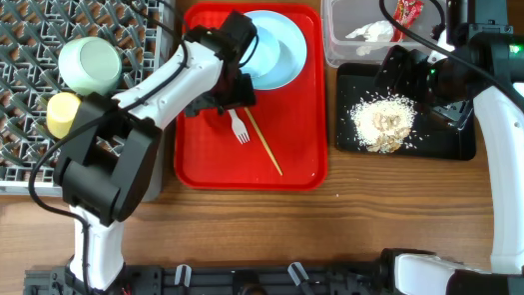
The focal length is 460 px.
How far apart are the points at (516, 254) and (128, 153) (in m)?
0.37
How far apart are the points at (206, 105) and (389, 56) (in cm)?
31.7
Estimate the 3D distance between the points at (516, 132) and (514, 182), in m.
0.05
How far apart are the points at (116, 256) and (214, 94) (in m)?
0.29
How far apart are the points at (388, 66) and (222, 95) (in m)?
0.27
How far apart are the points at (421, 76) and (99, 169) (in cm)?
43.5
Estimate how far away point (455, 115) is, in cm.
62.8
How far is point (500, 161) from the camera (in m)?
0.44
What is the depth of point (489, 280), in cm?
40.8
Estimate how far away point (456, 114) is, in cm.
62.9
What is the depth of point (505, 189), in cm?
43.0
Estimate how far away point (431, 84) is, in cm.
58.8
